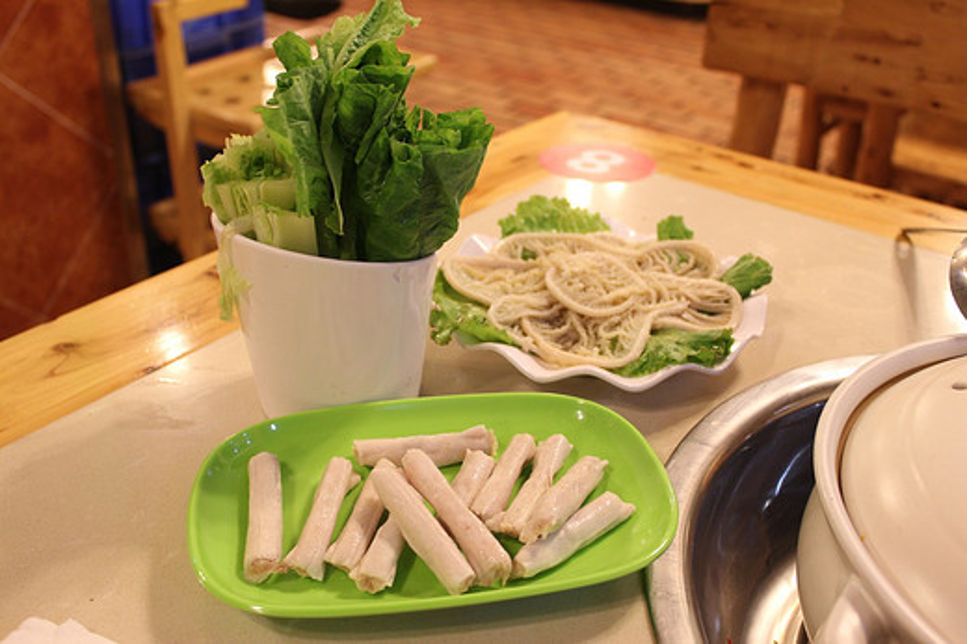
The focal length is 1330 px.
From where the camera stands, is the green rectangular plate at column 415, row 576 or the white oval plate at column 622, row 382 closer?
green rectangular plate
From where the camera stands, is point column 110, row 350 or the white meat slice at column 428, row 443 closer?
white meat slice at column 428, row 443
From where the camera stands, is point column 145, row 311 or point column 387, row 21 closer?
point column 387, row 21
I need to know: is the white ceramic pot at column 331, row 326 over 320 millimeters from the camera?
yes
